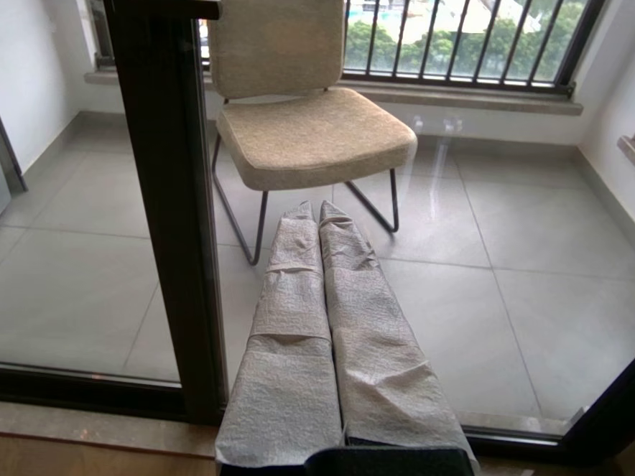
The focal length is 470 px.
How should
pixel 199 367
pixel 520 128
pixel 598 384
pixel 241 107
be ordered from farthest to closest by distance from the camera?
pixel 520 128 → pixel 241 107 → pixel 598 384 → pixel 199 367

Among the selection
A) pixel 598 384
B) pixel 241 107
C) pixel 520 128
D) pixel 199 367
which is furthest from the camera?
pixel 520 128

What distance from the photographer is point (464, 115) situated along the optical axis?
89.63 inches

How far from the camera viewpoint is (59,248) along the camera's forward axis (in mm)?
1696

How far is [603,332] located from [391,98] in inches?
50.41

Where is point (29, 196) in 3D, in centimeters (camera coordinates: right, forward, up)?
(-119.2, 185.5, 17.0)

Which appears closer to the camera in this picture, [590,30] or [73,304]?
[73,304]

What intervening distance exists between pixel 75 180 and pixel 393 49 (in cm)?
154.7

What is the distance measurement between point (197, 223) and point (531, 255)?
1.435 metres

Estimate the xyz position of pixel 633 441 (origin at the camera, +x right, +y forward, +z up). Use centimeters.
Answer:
(67.6, 105.2, -43.8)

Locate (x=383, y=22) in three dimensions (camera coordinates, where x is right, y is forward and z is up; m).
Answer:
(0.293, 2.147, 0.952)

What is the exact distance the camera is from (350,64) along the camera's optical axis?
2.286 metres

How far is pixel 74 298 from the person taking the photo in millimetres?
1538

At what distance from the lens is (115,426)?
1179mm

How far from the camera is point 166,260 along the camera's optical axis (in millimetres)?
840

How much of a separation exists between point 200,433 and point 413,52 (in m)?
1.867

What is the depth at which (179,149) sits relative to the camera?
69.8cm

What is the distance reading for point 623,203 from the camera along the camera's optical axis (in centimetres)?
198.8

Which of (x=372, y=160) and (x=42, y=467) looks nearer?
(x=42, y=467)

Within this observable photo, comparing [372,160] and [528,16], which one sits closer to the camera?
[372,160]

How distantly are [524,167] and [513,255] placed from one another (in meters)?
0.603

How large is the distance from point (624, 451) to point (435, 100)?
159.5 centimetres

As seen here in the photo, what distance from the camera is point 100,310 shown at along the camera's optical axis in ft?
4.944
